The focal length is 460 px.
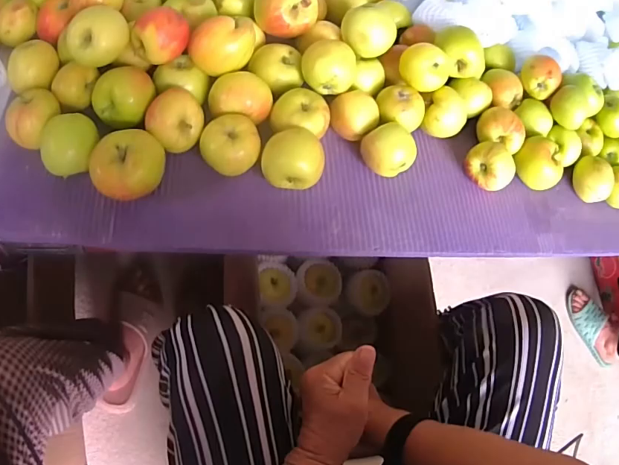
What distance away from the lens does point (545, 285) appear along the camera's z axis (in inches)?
41.78

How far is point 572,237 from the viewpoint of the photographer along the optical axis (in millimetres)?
567

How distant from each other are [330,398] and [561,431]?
88.9 centimetres

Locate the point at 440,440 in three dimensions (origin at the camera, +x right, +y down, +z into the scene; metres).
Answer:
(0.118, 0.186, 0.368)

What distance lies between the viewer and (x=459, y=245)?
1.686 ft

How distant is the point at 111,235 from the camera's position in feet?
1.374

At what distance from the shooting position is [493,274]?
1.081 metres

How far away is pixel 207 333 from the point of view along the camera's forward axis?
38.2cm

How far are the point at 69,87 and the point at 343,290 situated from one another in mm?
566

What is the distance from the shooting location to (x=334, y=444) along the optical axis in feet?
1.151

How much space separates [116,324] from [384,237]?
49.3cm

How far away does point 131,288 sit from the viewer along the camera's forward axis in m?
0.797

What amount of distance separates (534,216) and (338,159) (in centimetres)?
27.9

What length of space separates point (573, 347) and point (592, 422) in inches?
8.39

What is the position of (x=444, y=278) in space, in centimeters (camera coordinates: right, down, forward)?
(31.9, 10.7, 104.9)

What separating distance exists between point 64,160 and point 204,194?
0.495 feet

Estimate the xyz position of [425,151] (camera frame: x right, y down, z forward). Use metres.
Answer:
(0.142, -0.100, 0.543)

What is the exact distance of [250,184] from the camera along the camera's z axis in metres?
0.478
